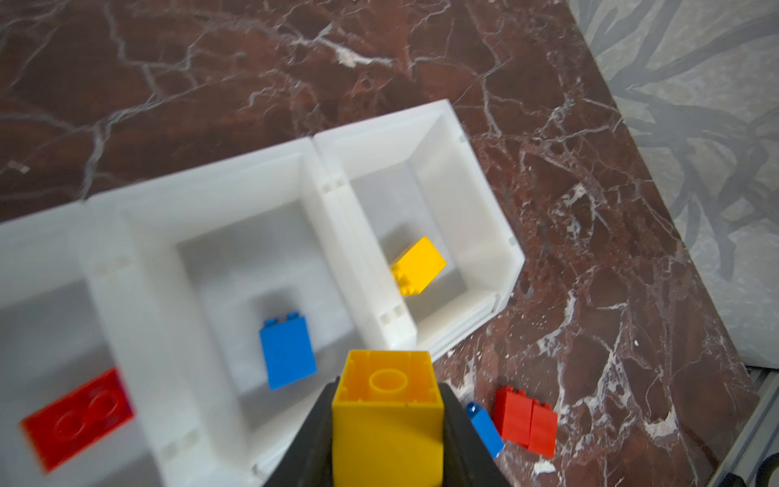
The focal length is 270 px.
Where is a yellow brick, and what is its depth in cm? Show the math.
Location: (388, 404)
Edge pixels: (332, 418), (443, 418)
Size in the image = 443 − 332 = 111 px
Real size ≈ 3.2 cm
Depth = focal length × real size ÷ size in the image = 270 × 3.2 ÷ 111 = 7.8 cm
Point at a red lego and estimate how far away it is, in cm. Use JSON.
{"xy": [545, 416], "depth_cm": 26.9}
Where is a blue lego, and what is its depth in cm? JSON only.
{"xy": [290, 364], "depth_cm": 18.9}
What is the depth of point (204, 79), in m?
0.25
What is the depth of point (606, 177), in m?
0.41
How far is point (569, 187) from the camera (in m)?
0.38
